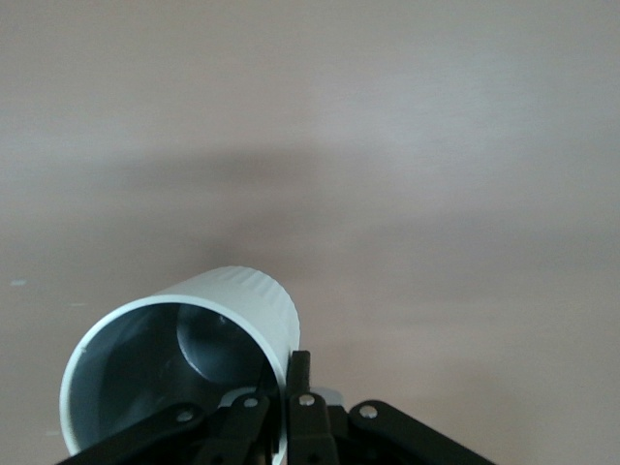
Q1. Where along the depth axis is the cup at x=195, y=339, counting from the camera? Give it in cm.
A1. Along the camera's viewing axis, the cup at x=195, y=339 is 21.7 cm out.

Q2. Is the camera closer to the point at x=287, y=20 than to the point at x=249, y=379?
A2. no

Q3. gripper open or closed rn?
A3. It looks nearly closed, with one wall of the cup between the fingers.

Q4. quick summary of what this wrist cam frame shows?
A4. A white cup with a ribbed section on its outside is lying at the black gripper's fingers, against a plain, slightly shiny beige-grey surface.

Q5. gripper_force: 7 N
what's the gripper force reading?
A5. The gripper force reads 7 N.

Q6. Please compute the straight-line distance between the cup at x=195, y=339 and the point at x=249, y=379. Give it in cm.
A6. The point at x=249, y=379 lies at a distance from the cup at x=195, y=339 of about 4.0 cm.

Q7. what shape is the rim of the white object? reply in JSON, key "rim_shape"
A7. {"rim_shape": "round"}

